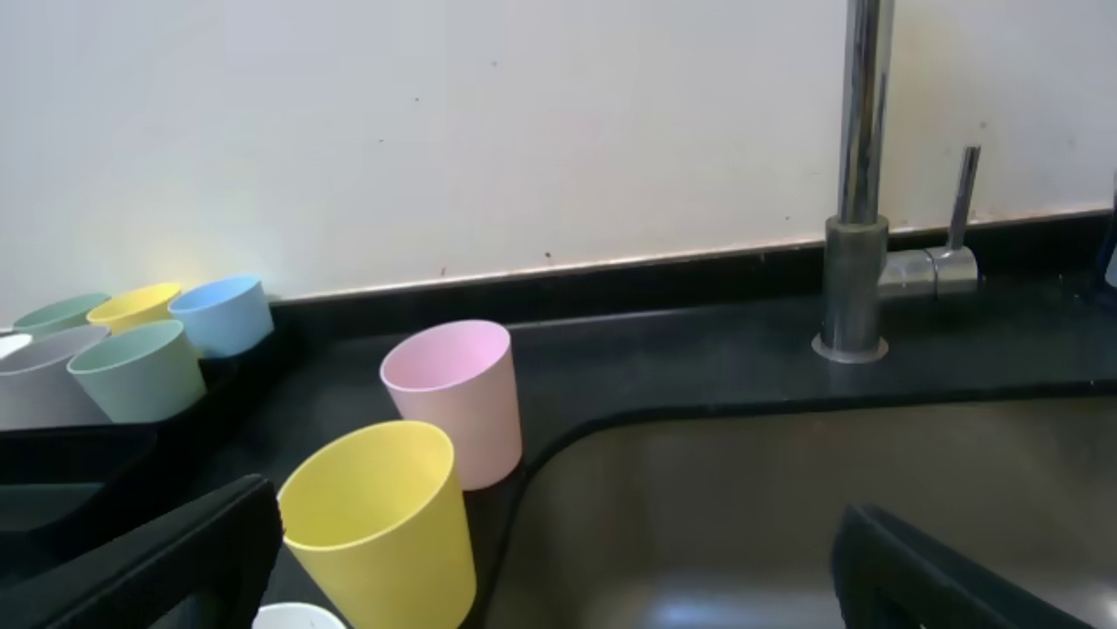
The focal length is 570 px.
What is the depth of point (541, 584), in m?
0.34
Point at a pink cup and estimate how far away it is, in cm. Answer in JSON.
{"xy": [452, 400], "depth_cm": 30.5}
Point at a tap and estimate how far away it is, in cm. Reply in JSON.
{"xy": [857, 193], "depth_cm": 35.4}
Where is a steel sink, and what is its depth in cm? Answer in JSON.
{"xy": [803, 507], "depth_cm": 38.8}
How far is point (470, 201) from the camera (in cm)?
49.6
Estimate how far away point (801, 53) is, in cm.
42.0
